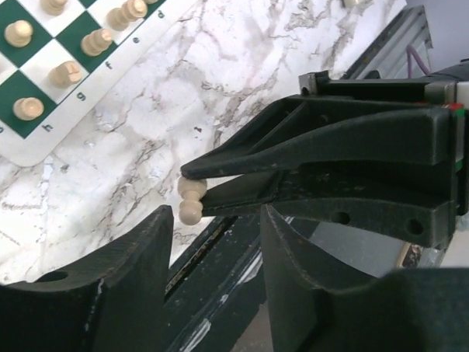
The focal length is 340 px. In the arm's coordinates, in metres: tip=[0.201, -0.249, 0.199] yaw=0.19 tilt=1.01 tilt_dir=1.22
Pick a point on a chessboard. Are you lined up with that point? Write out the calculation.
Chessboard: pixel (19, 47)
Where the gripper would land if it went straight down: (182, 203)
Offset right in the picture: about -0.049 m
Offset up in the picture: about 0.104 m
Picture right, in the arm's axes = (cos(yaw), sin(yaw)) = (cos(0.19), sin(0.19)) = (0.982, 0.189)
Picture up, in the arm's axes = (-sin(yaw), cos(yaw)) = (-0.189, 0.982)
Move = offset right * picture right + offset up * picture up = -0.049 * (0.982, 0.189) + 0.104 * (-0.189, 0.982) = (-0.068, 0.093) m
Goal = tip + move = (0.201, -0.249) + (-0.068, 0.093) = (0.133, -0.156) m
Length of the move = sqrt((-0.068)^2 + 0.093^2) = 0.115 m
Lined up (within 0.02 m)? 0.115 >= 0.02, so no
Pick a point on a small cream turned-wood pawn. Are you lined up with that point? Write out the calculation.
Small cream turned-wood pawn: pixel (131, 12)
Where the gripper would land if it went straight down: (182, 203)
Offset right in the picture: about 0.021 m (measured in the arm's xy plane; from this camera angle, the point appears left of the landing spot)
Offset up in the picture: about 0.134 m
Picture right, in the arm's axes = (cos(yaw), sin(yaw)) = (cos(0.19), sin(0.19)) = (0.982, 0.189)
Picture up, in the arm's axes = (-sin(yaw), cos(yaw)) = (-0.189, 0.982)
Move = offset right * picture right + offset up * picture up = 0.021 * (0.982, 0.189) + 0.134 * (-0.189, 0.982) = (-0.005, 0.136) m
Goal = tip + move = (0.201, -0.249) + (-0.005, 0.136) = (0.196, -0.113) m
Length of the move = sqrt((-0.005)^2 + 0.136^2) = 0.136 m
Lined up (within 0.02 m)? 0.136 >= 0.02, so no
